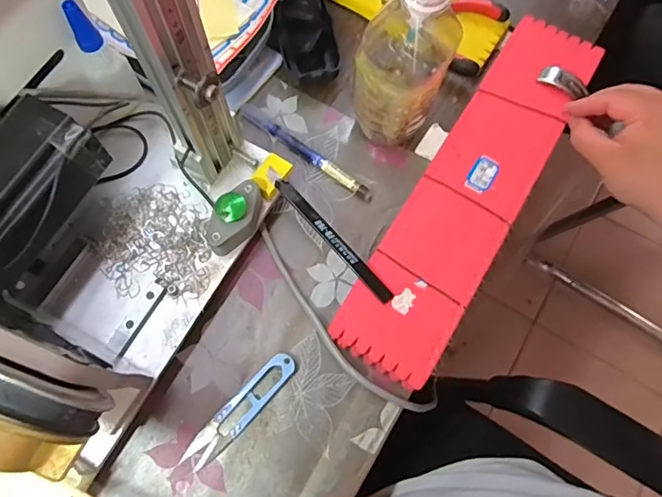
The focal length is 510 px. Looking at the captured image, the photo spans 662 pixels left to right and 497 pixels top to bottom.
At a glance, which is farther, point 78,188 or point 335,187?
point 335,187

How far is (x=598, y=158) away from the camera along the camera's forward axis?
407mm

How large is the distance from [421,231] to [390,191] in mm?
52

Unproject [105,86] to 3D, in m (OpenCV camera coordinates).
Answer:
(-0.181, -0.130, 0.402)

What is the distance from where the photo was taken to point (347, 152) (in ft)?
1.479

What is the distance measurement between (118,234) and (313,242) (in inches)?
6.13

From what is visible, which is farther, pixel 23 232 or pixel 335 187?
pixel 335 187

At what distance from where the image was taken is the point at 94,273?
1.282 feet

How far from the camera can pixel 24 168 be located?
12.07 inches

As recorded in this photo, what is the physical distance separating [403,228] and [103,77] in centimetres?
26.5

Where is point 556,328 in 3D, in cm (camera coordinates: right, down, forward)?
(46.3, 16.2, 106.1)

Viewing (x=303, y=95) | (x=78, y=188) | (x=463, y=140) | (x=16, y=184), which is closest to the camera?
(x=16, y=184)

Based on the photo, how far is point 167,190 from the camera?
41.5cm

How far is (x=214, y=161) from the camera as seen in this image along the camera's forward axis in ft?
1.334

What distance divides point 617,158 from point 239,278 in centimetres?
31.1

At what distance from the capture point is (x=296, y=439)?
381 millimetres

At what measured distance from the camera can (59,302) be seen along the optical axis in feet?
1.248

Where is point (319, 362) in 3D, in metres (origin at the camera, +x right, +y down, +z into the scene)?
(-0.009, 0.087, 0.397)

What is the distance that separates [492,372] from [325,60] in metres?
0.808

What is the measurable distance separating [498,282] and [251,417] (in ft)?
2.707

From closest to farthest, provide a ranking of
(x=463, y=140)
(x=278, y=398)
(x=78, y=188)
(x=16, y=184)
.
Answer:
(x=16, y=184), (x=78, y=188), (x=278, y=398), (x=463, y=140)

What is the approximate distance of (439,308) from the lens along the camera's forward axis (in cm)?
38.5

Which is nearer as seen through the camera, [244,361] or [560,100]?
[244,361]
